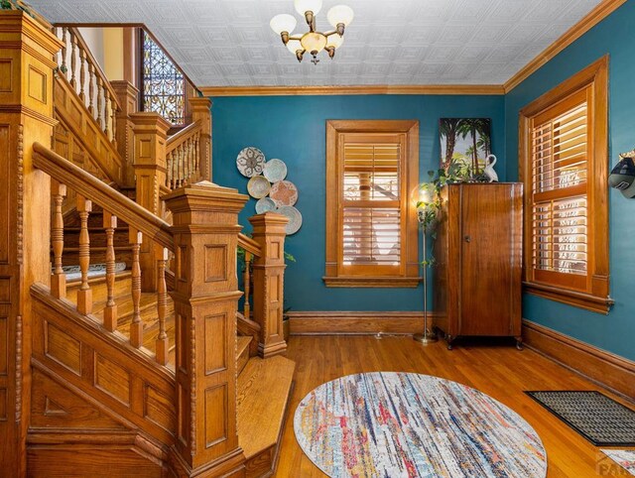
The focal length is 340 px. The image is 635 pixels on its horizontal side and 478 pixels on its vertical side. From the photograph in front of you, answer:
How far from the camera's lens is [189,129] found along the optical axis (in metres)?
3.92

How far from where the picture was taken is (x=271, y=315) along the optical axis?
10.1 ft

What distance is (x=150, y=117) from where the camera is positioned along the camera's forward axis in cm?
273

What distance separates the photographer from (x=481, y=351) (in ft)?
11.6

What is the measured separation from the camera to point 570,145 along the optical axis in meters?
3.09

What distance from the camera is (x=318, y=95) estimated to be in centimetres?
422

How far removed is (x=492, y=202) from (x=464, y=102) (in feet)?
4.83

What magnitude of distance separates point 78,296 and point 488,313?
354 cm

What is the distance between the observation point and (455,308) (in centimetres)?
355

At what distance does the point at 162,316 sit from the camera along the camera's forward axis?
5.10ft

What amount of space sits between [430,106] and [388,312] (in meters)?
2.60

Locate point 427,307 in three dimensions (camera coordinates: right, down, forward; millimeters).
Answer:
(1353, 851, 4199)

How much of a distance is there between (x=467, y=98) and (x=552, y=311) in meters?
2.64

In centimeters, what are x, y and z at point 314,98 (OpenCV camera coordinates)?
(-4, -174, 423)

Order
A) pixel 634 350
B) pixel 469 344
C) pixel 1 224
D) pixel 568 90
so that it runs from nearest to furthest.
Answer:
pixel 1 224
pixel 634 350
pixel 568 90
pixel 469 344

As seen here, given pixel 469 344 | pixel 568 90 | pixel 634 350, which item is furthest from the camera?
pixel 469 344

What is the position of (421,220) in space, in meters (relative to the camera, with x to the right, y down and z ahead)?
(1.20, -0.21, 3.96)

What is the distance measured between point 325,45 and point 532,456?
9.33ft

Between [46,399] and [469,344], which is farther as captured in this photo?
[469,344]

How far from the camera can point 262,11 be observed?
282 centimetres

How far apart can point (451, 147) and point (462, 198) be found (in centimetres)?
94

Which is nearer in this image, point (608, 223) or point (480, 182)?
point (608, 223)

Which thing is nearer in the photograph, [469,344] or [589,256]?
[589,256]
